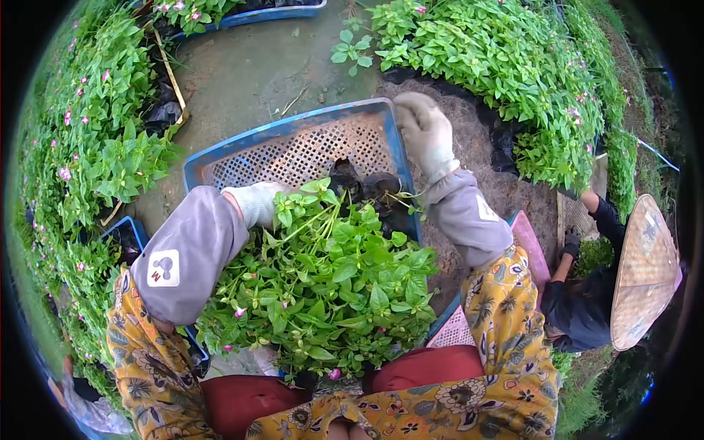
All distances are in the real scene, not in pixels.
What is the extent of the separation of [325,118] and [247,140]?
0.477ft

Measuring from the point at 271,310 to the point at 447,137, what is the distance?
33.2cm

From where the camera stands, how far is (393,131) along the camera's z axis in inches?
14.61

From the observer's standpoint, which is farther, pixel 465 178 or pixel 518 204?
pixel 518 204

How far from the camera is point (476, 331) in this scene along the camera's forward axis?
0.20 m

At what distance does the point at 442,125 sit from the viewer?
0.915 ft

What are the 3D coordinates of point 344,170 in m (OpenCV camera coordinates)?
(-0.009, -0.075, 0.381)

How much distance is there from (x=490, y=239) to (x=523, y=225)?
349mm

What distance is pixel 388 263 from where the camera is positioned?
0.25 m

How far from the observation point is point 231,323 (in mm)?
235

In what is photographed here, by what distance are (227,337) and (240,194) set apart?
0.19 metres

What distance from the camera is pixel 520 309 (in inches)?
7.91

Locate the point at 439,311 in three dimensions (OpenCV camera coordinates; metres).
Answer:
(0.239, 0.260, 0.529)

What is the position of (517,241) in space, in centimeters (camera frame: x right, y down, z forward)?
(49.9, 7.9, 53.0)

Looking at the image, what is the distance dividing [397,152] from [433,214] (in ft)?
0.42

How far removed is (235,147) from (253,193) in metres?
0.17

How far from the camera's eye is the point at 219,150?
1.191ft

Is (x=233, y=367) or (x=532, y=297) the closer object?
(x=532, y=297)

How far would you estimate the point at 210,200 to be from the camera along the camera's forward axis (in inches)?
8.64

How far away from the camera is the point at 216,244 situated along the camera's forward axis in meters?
0.21
